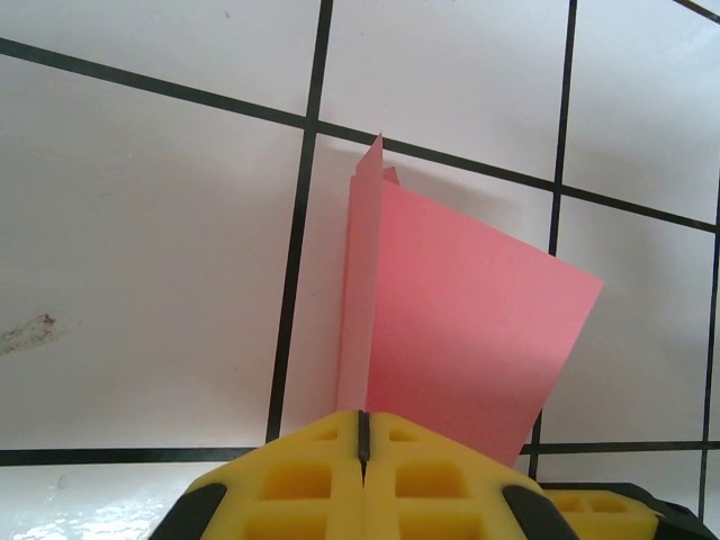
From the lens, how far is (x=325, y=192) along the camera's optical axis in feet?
0.455

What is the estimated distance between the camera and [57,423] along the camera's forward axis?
0.112 m

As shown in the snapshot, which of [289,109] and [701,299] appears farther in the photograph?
[701,299]

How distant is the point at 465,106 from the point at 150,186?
0.354ft

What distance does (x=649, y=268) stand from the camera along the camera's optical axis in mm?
191

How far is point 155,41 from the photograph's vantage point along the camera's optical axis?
12.2 centimetres

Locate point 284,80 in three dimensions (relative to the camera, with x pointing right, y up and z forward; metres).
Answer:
(-0.022, 0.058, 0.134)

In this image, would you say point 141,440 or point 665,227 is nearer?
point 141,440

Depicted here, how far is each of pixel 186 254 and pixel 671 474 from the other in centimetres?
22.0

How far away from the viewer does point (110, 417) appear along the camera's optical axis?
116 millimetres

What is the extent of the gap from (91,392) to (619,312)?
0.629 ft

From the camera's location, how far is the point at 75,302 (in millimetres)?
114

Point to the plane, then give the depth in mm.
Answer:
(450, 338), 132 mm

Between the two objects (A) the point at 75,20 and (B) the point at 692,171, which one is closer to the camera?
(A) the point at 75,20

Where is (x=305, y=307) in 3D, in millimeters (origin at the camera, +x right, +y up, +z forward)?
(-16, -11, 136)

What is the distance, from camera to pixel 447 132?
6.10 inches

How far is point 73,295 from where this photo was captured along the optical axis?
114 mm

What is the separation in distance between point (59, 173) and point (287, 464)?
0.096 metres
